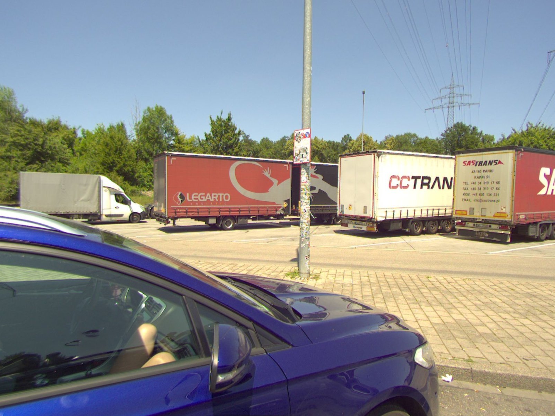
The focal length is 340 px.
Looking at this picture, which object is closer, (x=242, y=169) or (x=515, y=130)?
(x=242, y=169)

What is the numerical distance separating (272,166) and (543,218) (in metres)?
13.6

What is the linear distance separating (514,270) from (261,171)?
547 inches

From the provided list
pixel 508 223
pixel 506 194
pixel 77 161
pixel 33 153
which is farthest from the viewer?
pixel 77 161

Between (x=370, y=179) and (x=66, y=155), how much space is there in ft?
117

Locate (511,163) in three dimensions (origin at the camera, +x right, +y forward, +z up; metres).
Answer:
(9.60, 14.63, 1.78)

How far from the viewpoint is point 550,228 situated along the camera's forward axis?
56.8ft

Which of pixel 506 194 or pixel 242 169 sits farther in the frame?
pixel 242 169

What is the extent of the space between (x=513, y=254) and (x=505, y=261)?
2.20 metres

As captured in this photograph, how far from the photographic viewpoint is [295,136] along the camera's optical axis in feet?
21.7

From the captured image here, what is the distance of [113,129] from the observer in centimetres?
4149

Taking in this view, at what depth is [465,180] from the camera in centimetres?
1632

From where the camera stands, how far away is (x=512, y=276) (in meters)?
7.53

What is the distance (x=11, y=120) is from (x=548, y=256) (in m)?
55.0

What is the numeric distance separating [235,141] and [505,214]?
35320 millimetres

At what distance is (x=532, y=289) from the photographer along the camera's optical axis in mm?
6025

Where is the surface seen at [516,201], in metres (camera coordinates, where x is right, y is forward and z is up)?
(10.12, 15.08, 0.25)

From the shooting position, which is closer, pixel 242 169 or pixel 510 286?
pixel 510 286

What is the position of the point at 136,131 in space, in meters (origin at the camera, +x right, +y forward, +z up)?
(-17.05, 40.27, 8.84)

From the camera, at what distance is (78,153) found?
42181 millimetres

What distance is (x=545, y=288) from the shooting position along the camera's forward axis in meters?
6.10

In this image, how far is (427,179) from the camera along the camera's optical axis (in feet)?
59.7

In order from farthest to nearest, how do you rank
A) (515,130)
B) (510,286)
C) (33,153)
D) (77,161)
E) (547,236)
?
1. (515,130)
2. (77,161)
3. (33,153)
4. (547,236)
5. (510,286)
